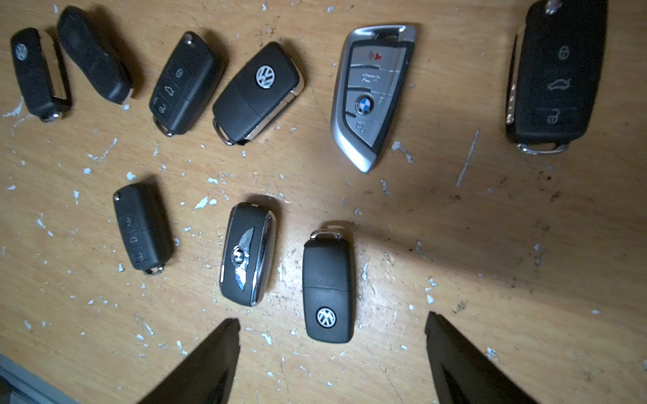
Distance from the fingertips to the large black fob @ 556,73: 15.4 centimeters.
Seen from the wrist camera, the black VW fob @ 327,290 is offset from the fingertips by 0.1 centimeters left.
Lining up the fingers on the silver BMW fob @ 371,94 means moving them 2.4 centimeters right and 8.0 centimeters up.
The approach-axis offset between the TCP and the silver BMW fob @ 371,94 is 7.8 centimeters.
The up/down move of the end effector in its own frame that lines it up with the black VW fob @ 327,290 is 2.2 centimeters down.
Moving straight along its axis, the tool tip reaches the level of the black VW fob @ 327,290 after 4.0 centimeters.
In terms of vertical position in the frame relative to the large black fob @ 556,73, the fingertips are further down.
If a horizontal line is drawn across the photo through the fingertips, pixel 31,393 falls below it.
